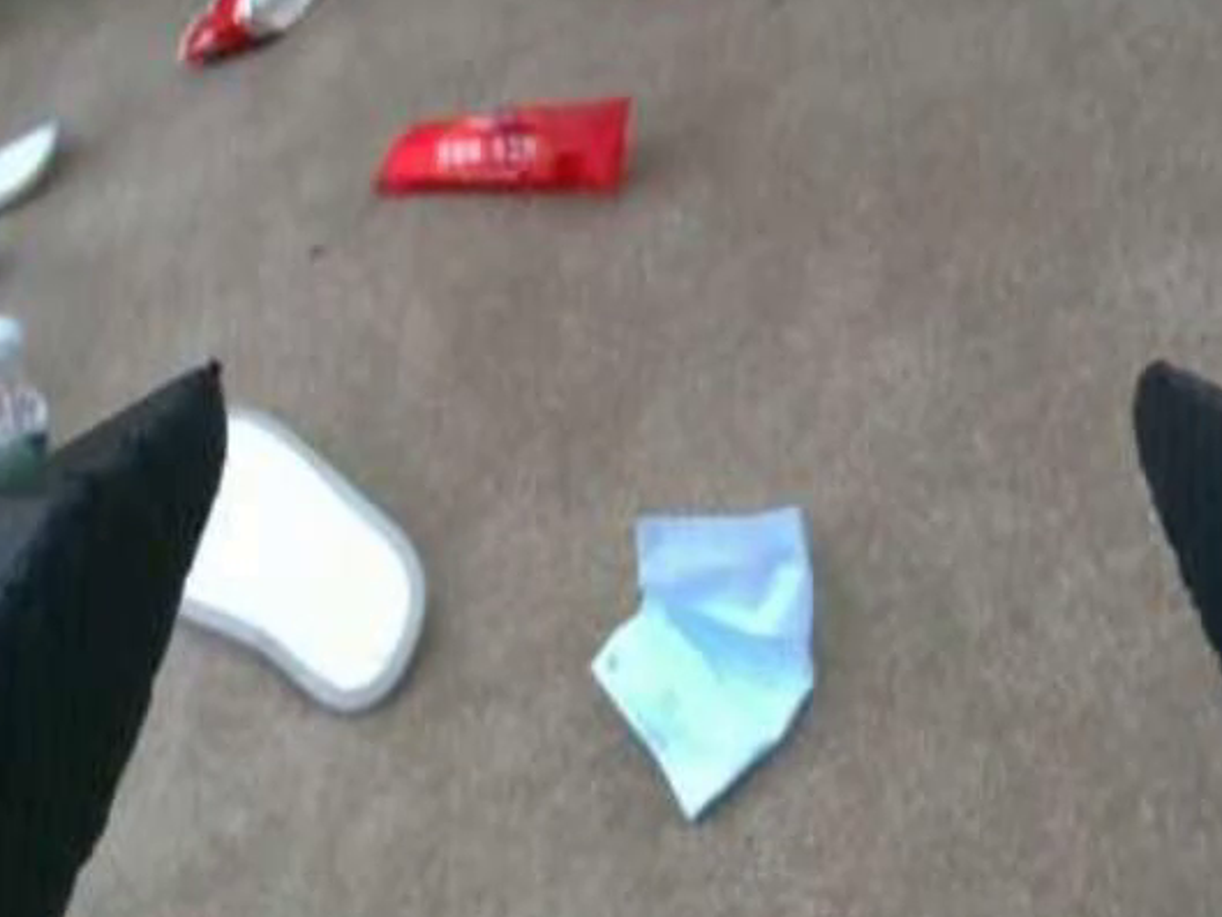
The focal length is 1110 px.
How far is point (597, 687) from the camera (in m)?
0.578
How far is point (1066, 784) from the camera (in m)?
0.474
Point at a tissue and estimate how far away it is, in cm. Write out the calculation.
Position in the image: (717, 652)
Opposite edges: (590, 667), (814, 662)
Span in the image = √((814 − 590)² + (667 − 662)²) = 224 px
True span ≈ 11.0 cm
Depth = focal length × true span / span in the image = 1110 × 11.0 / 224 = 54.5 cm
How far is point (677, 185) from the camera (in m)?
0.800
